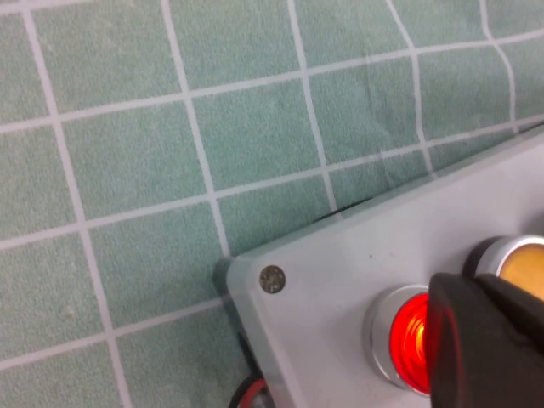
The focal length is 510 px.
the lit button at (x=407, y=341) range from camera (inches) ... 4.6
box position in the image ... (x=331, y=281)
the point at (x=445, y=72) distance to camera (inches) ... 8.4
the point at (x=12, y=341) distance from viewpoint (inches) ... 6.7
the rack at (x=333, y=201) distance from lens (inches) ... can't see any rack
